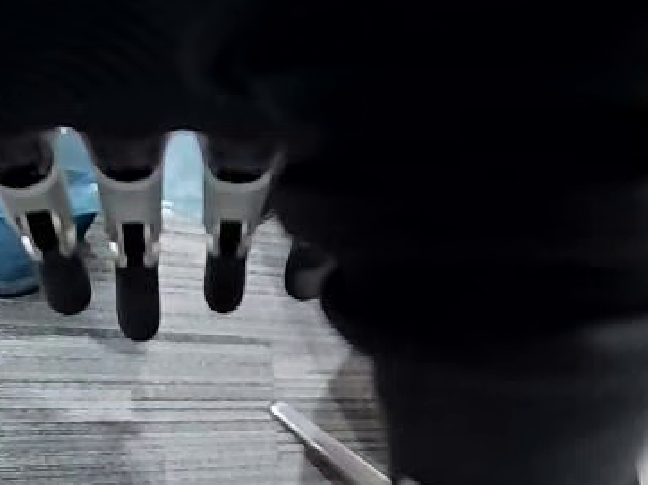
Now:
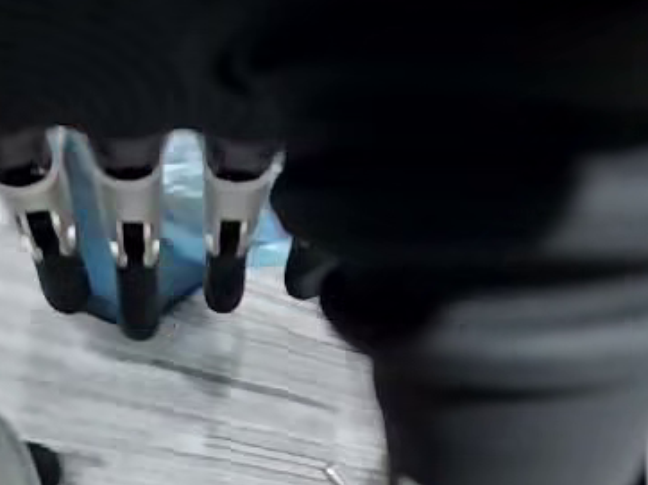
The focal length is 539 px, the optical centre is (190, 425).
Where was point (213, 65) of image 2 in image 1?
on the gripper
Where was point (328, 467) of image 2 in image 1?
[272, 406]
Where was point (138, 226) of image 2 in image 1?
on the gripper
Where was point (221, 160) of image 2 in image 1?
on the gripper
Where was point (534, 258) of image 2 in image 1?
on the gripper
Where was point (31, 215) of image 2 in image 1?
on the gripper
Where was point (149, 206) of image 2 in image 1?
on the gripper
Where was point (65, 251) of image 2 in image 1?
on the gripper
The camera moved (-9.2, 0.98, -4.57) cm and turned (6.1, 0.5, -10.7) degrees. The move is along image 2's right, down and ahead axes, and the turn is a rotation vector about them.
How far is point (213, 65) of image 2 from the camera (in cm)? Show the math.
Match in image 1: it moves with the camera, so can't triangulate
Estimated depth ≈ 5.9 cm
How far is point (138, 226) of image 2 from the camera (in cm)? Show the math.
Match in image 1: it moves with the camera, so can't triangulate
Estimated depth ≈ 14.4 cm
